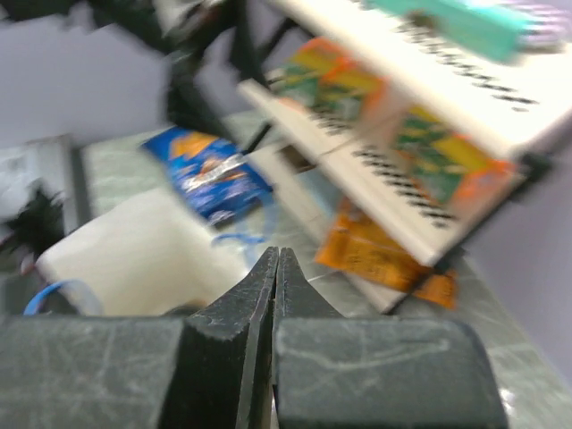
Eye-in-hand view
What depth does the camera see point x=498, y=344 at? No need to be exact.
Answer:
654 mm
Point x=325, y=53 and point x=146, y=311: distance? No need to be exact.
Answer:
511 mm
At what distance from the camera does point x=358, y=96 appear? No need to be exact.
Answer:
596 mm
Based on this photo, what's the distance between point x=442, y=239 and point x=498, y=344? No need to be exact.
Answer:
312 mm
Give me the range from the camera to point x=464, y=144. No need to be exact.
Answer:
518 mm
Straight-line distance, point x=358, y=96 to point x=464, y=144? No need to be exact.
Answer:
189 mm
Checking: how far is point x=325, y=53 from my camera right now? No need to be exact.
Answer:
617 mm
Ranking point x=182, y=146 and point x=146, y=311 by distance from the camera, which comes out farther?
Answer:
point x=182, y=146
